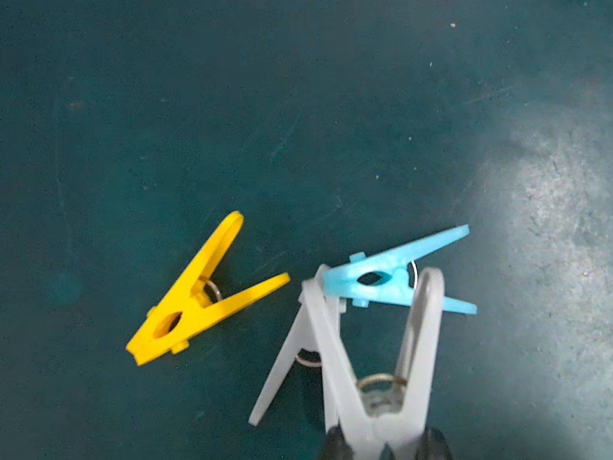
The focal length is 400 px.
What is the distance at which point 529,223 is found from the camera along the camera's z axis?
5.58 inches

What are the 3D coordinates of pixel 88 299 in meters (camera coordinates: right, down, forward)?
(-0.073, 0.023, 0.159)

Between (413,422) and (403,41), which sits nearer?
(413,422)

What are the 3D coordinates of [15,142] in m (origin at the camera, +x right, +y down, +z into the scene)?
(-0.100, -0.029, 0.168)

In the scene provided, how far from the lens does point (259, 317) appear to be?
150 mm

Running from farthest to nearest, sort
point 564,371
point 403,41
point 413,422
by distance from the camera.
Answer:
point 403,41 > point 564,371 > point 413,422

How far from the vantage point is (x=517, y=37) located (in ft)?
0.491

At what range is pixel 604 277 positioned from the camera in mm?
136

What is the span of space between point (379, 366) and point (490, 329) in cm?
4.3

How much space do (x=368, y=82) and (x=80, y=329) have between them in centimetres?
13.2

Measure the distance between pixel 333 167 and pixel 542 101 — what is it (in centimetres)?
8.7

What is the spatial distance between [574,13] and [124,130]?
0.182m

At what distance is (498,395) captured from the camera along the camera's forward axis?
0.449ft

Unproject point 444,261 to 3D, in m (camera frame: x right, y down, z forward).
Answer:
(0.052, 0.011, 0.144)

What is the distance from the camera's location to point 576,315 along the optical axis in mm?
136

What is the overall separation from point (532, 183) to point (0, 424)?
8.00 inches

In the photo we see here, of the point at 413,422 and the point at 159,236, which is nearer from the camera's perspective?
the point at 413,422

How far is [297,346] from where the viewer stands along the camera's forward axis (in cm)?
14.5

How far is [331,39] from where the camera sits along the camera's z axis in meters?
0.158

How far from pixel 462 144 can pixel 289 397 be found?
108 mm

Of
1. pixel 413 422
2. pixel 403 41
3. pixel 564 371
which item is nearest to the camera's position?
pixel 413 422

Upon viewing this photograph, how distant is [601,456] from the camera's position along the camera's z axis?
0.130 m
